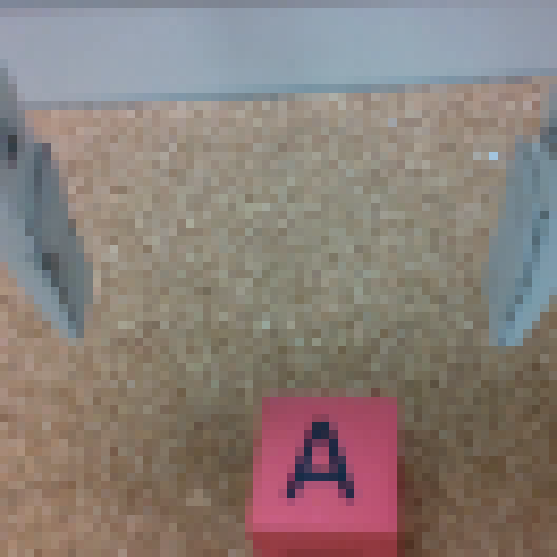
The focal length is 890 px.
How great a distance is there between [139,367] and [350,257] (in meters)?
0.075

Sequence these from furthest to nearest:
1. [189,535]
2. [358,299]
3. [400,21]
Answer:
[400,21], [358,299], [189,535]

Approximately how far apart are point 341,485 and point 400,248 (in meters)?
0.104

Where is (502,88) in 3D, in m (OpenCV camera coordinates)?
(0.082, -0.070, 0.326)

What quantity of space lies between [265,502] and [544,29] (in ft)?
0.705

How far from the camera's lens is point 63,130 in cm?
33.9

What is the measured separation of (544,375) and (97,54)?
20.3 cm

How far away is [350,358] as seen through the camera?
0.869ft

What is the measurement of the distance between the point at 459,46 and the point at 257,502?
200 millimetres

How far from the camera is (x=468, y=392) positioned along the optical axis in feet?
0.831

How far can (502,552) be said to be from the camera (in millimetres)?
225

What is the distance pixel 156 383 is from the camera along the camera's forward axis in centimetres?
26.8

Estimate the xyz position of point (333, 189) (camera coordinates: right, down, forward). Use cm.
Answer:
(1.9, -3.1, 30.6)

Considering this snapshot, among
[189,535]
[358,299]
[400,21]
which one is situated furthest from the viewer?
[400,21]

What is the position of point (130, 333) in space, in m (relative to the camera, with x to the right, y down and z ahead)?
(-0.046, 0.017, 0.280)

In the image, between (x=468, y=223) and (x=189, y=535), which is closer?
(x=189, y=535)

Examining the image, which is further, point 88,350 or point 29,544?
point 88,350

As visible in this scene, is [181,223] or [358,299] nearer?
[358,299]

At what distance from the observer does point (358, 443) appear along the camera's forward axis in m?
0.210

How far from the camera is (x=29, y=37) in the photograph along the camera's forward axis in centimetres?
33.8

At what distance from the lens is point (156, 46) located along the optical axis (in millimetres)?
337

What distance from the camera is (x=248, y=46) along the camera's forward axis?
1.096ft

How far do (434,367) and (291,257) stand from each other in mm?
62
